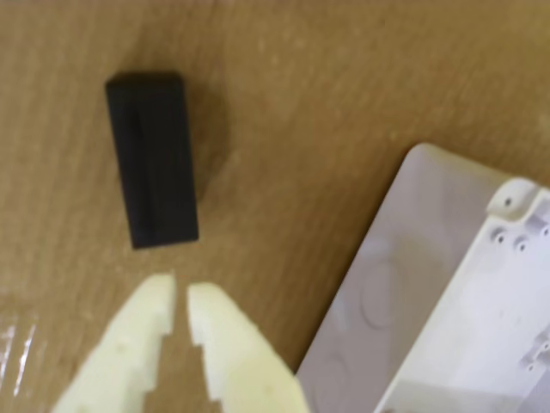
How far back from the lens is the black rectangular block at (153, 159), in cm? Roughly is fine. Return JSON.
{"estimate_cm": 13}
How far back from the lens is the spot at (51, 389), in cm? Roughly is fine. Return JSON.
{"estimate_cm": 21}
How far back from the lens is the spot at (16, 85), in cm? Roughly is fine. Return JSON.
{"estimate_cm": 13}
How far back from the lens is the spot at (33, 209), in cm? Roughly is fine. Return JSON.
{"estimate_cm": 16}
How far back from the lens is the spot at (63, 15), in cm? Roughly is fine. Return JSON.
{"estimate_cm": 13}
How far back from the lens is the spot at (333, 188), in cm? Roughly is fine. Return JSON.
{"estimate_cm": 19}
